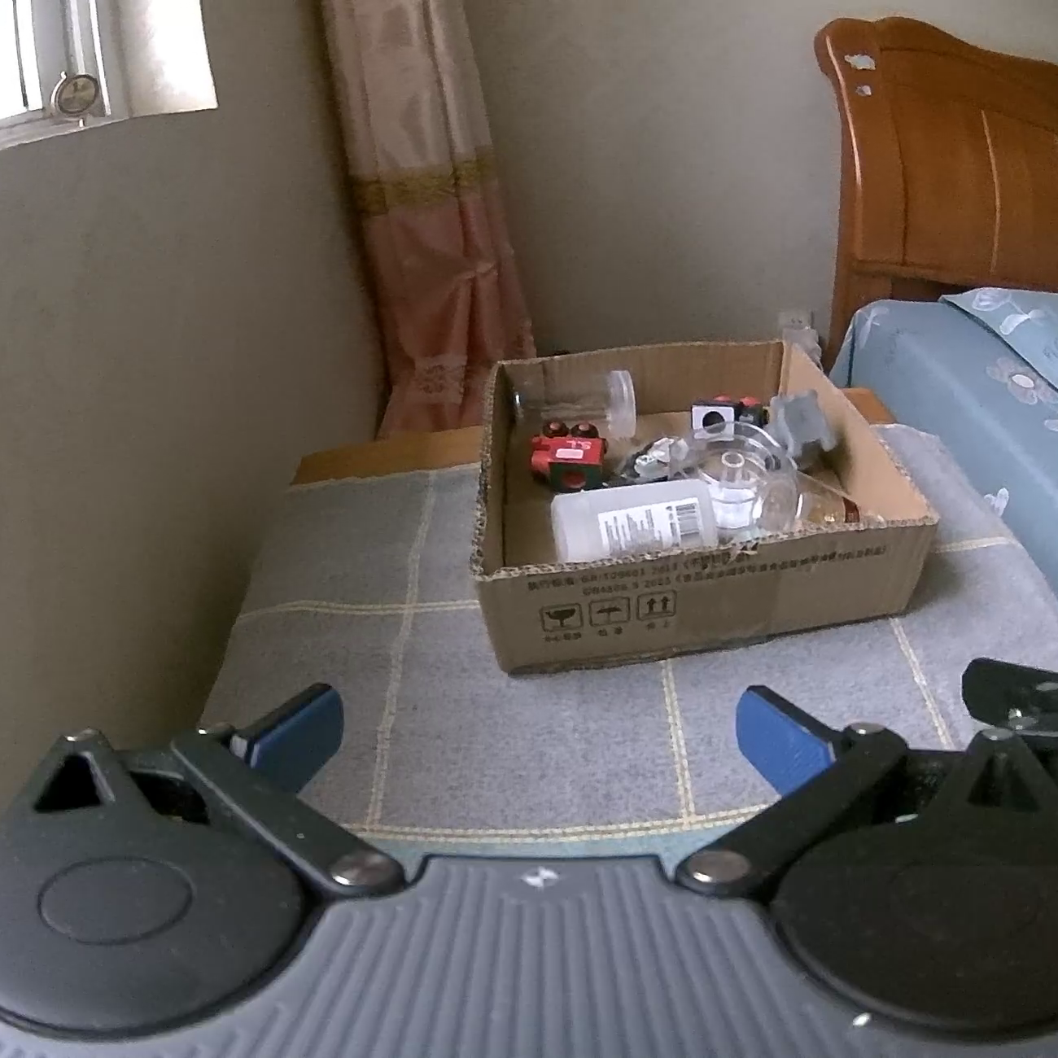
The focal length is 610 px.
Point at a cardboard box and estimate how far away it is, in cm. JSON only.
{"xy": [548, 615], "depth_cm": 29.7}
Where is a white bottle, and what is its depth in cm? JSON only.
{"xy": [662, 516], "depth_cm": 30.7}
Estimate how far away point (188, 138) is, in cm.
38.1
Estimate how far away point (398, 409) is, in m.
0.948
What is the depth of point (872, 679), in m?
0.295
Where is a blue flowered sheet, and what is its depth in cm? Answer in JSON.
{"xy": [951, 391], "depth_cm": 74.4}
